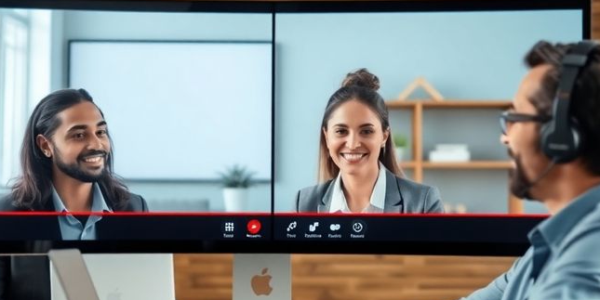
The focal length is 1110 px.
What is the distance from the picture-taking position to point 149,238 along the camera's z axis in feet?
7.31

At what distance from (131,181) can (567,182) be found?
2.87 feet

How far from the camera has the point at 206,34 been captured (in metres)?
2.27

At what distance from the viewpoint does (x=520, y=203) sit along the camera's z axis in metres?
2.20

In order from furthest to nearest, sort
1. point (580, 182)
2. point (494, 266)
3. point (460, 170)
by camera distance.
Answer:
point (494, 266) > point (460, 170) > point (580, 182)

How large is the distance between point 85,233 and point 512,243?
2.82 feet

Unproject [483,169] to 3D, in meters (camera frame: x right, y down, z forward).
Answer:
(0.53, 0.06, 3.21)

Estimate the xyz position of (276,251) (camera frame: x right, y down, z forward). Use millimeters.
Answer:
(-47, 206, 2257)

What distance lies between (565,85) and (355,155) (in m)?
0.56

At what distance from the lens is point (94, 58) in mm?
2218

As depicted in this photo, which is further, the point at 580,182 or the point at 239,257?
the point at 239,257

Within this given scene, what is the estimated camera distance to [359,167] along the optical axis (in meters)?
2.19

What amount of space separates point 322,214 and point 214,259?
10.5 ft

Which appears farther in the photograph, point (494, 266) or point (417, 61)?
point (494, 266)

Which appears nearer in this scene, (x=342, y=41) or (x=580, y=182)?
(x=580, y=182)

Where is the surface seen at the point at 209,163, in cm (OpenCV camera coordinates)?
(-18, 3, 224)

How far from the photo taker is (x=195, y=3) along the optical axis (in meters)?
2.27

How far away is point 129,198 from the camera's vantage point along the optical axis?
2218 mm

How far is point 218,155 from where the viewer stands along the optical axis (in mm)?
2247

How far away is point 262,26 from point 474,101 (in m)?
0.59

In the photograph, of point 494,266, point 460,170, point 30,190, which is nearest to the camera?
point 30,190

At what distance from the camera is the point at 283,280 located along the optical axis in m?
2.28

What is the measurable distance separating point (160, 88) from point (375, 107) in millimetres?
435
